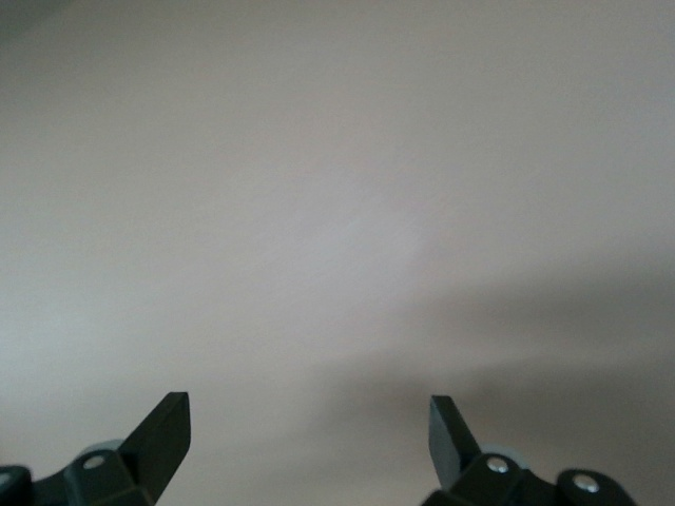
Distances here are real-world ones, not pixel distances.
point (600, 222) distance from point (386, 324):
12 centimetres
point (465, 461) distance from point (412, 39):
21 centimetres
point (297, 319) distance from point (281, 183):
8 centimetres
